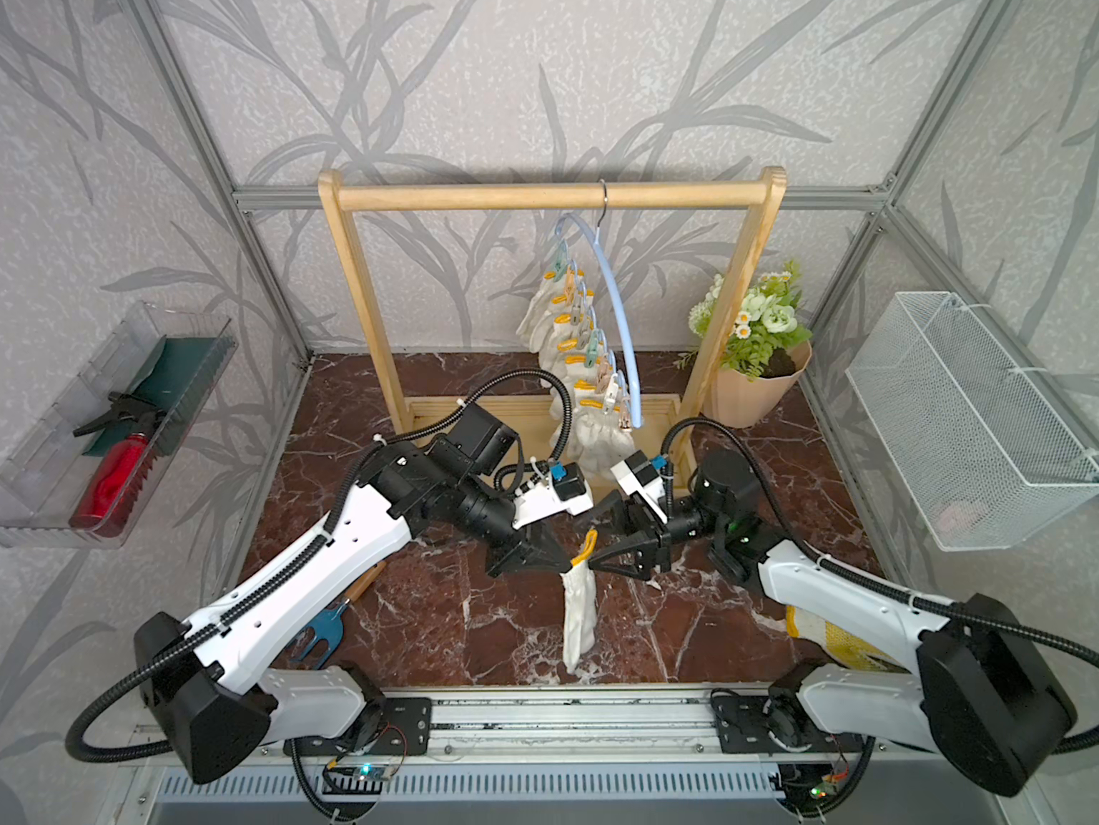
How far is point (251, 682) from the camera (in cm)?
41.6
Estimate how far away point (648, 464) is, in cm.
62.2
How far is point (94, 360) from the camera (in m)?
0.679
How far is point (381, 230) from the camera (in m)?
1.035
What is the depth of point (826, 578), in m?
0.541
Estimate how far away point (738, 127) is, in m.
0.891
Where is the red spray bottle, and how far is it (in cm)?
(119, 473), 60.5 cm
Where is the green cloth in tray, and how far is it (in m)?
(174, 374), 0.767 m
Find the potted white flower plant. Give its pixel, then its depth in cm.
(769, 348), 85.8 cm
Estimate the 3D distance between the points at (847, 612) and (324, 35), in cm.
100.7
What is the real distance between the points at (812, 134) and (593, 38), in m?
0.409
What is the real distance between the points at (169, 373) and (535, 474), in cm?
57.9
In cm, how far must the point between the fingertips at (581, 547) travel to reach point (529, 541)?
12.6
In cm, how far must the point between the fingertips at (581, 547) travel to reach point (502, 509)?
14.0
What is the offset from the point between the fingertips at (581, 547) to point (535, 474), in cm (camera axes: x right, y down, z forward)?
-5.9, -10.7, -9.2
